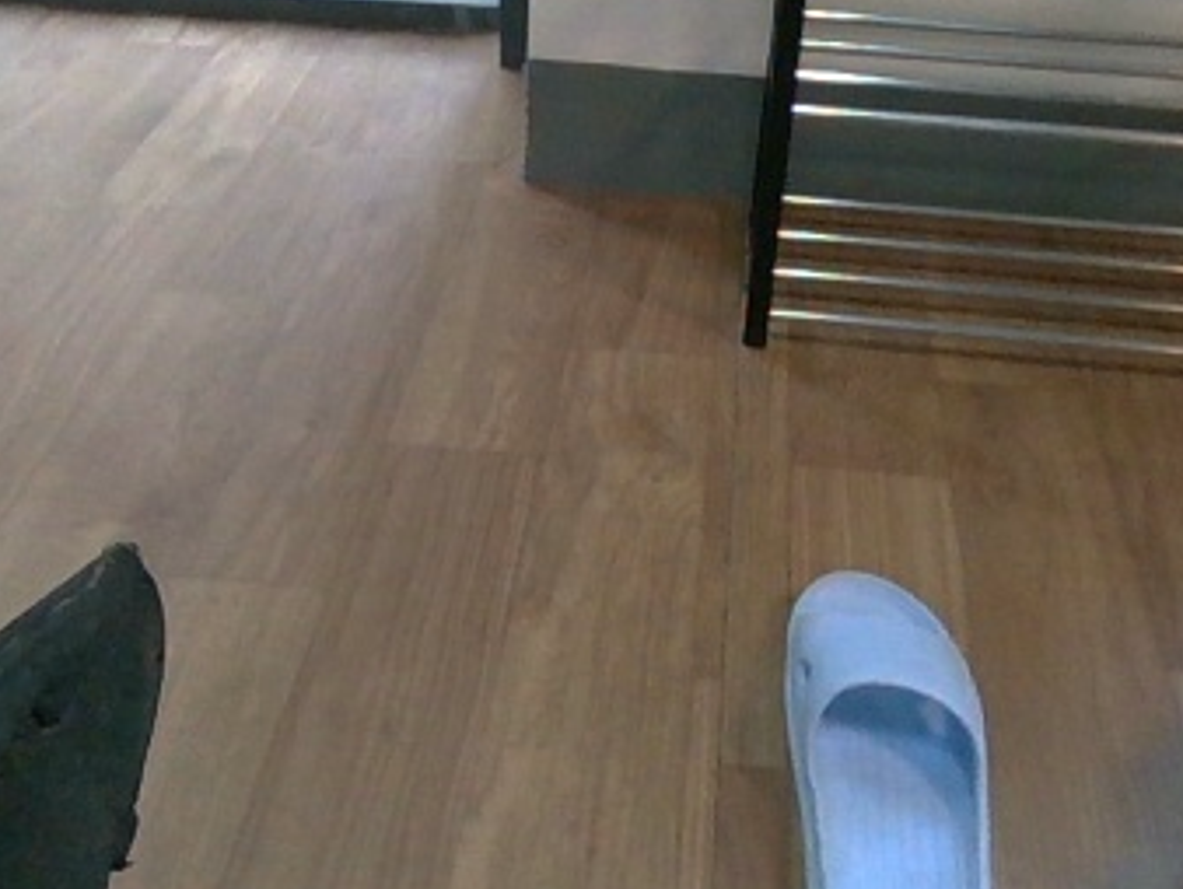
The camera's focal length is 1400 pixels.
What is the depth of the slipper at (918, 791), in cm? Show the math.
Real size: about 8.8 cm
Opposite edges: (798, 802), (986, 785)
Apparent size = sqrt((986 - 798)^2 + (802 - 785)^2) = 189 px
Depth = focal length * real size / apparent size = 1400 * 8.8 / 189 = 65.2 cm
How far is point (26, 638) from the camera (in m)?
0.09
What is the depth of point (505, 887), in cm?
64.3
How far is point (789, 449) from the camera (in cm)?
89.3
